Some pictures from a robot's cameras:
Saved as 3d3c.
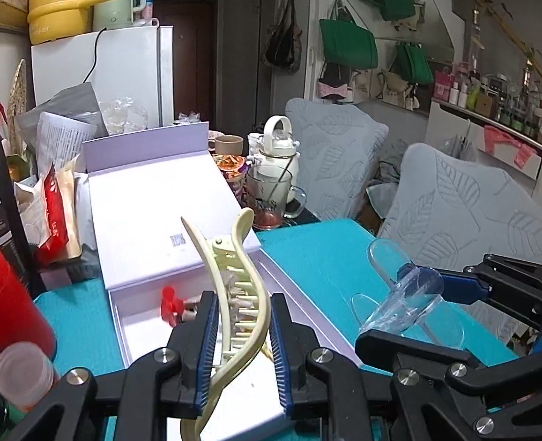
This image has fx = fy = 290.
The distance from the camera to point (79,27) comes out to 24.5 inches.
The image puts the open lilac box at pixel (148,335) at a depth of 12.6 inches.
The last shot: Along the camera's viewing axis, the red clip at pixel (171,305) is 13.2 inches out.
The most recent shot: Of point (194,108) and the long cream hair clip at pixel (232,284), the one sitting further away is point (194,108).
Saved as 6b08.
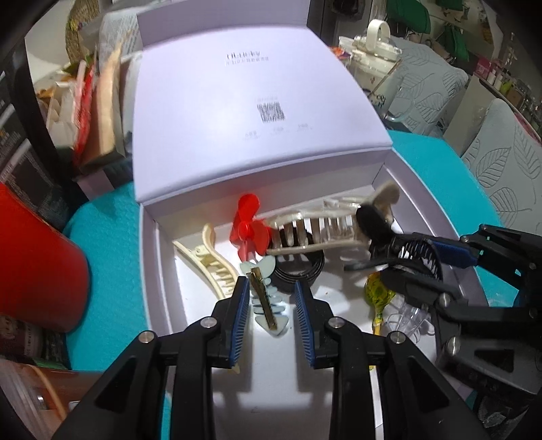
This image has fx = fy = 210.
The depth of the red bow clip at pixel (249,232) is 5.5 inches.
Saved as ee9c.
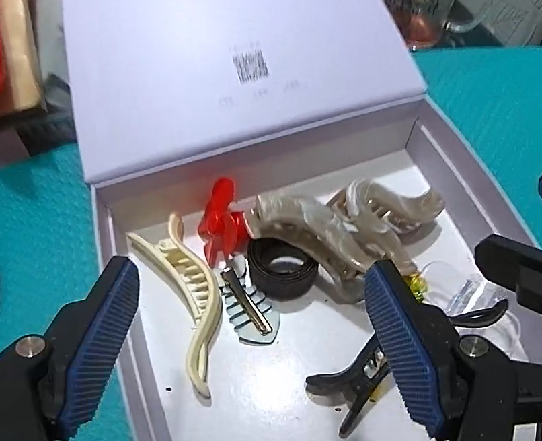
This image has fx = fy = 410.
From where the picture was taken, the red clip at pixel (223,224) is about 9.5 inches away.
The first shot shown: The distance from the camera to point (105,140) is 15.5 inches.
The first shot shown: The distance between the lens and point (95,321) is 12.5 inches.
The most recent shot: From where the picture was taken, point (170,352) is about 8.9 inches away.
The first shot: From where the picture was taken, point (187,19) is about 116.0 inches away.
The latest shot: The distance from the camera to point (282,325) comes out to 9.3 inches.
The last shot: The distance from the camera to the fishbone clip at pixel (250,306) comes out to 9.2 inches.
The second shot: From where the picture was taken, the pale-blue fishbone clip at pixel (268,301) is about 5.0 inches away.
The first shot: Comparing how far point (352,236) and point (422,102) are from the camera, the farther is point (422,102).
